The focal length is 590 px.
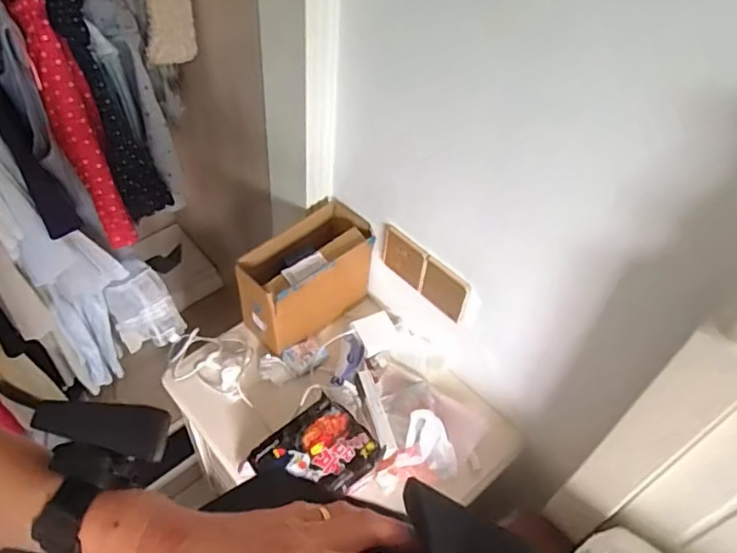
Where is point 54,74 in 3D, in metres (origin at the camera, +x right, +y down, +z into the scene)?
(-0.415, -0.267, 0.736)

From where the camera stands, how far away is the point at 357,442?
84.2 centimetres

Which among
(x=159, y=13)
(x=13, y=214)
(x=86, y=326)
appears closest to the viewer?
(x=13, y=214)

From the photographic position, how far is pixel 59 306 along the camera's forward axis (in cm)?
91.4

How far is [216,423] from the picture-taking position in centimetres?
92.8

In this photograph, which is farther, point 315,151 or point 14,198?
point 315,151

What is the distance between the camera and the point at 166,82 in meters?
0.996

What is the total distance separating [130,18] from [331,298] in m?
0.526

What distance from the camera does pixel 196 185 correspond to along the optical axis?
135.6 centimetres

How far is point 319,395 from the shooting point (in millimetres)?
892

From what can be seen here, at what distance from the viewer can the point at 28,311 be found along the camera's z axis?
83.2 centimetres

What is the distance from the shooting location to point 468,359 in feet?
3.247

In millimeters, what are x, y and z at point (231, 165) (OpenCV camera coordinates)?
(-315, -254, 1316)

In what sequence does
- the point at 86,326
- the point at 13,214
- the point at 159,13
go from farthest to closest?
the point at 86,326 → the point at 159,13 → the point at 13,214

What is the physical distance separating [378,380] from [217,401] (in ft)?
0.881

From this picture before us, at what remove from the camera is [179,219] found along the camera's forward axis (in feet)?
4.849

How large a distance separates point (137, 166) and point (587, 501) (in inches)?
30.65

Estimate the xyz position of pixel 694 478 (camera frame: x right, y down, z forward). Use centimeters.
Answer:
(34.4, 21.6, 66.7)

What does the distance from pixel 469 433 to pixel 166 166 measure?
632mm

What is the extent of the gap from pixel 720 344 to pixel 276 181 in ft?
3.309

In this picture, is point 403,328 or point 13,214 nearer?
point 13,214

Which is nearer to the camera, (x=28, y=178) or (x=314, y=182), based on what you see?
(x=28, y=178)

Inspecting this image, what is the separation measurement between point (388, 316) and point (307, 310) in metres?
0.158
